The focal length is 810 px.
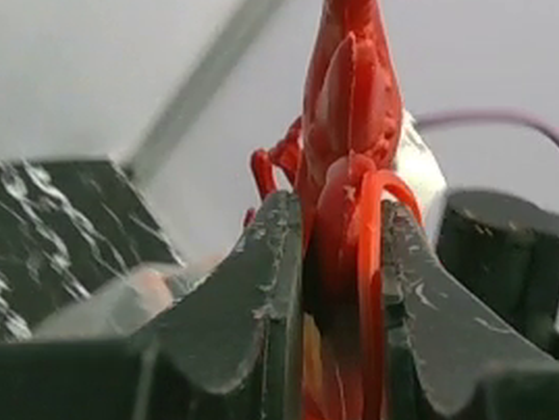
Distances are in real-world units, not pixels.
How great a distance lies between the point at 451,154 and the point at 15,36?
1.501ft

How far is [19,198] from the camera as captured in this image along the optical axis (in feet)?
2.975

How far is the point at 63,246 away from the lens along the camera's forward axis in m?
0.896

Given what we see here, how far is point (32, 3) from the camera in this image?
2.505 ft

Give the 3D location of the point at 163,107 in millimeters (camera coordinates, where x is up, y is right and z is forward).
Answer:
(133, -147, 1045)

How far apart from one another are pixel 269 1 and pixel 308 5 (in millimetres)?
49

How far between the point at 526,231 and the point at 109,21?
0.586m

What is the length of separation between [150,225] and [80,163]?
116mm

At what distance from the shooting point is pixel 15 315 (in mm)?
794

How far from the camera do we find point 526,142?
0.815 meters

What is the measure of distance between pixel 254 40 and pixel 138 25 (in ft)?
0.524

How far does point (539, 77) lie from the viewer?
799mm

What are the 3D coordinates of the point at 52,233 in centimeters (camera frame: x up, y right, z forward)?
(-2.3, -23.9, 89.8)

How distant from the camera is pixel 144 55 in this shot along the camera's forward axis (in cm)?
93.7

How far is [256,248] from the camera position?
0.402 feet

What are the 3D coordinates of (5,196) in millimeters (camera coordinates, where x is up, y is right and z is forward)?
(17, -290, 897)

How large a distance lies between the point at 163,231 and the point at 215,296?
3.016 ft

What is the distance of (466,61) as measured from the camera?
2.756 ft
